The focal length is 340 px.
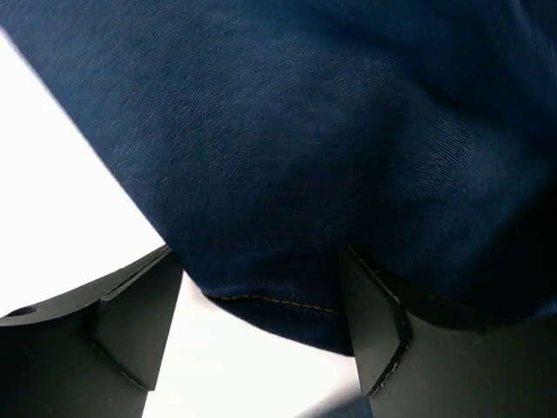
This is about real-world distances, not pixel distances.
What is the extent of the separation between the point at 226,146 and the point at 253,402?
0.158 metres

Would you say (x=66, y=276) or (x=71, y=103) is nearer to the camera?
(x=71, y=103)

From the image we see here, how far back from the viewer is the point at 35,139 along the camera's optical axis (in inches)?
5.37

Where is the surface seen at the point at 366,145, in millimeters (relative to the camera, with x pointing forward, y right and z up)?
(125, 35, 24)

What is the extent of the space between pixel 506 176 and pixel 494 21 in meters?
0.052

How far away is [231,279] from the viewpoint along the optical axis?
0.460ft

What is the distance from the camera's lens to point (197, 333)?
7.05 inches

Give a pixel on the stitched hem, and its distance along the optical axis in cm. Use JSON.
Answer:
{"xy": [278, 301], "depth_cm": 14.6}

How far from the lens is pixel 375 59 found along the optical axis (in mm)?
114

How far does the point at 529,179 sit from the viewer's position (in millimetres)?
123

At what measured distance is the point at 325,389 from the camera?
0.628 feet

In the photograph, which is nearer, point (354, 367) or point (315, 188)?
point (315, 188)

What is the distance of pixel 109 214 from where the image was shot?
0.492ft

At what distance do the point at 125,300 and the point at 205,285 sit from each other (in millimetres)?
49

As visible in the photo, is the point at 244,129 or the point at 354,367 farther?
the point at 354,367

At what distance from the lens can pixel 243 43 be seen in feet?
0.377

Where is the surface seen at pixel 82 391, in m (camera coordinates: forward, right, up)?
(0.075, -0.042, -0.040)

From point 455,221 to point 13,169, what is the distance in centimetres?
18.3
